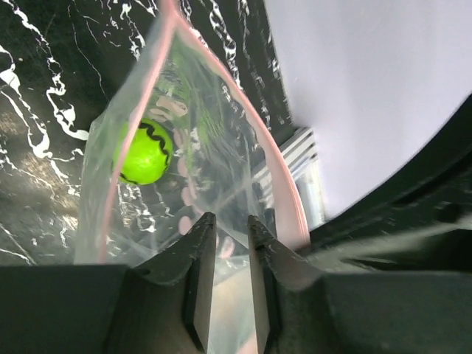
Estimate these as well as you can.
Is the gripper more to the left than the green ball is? No.
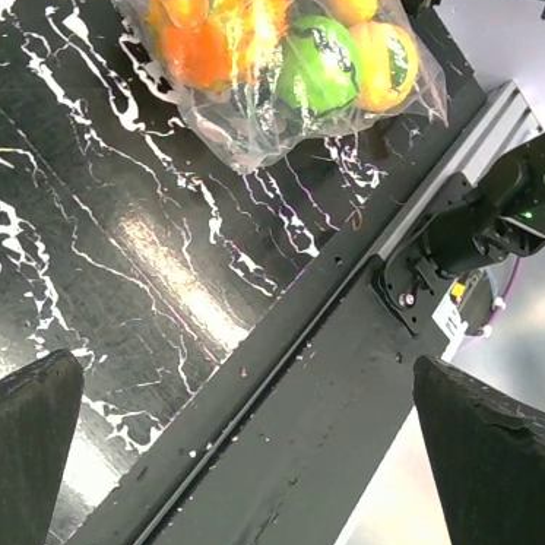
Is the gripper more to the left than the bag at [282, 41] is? Yes.
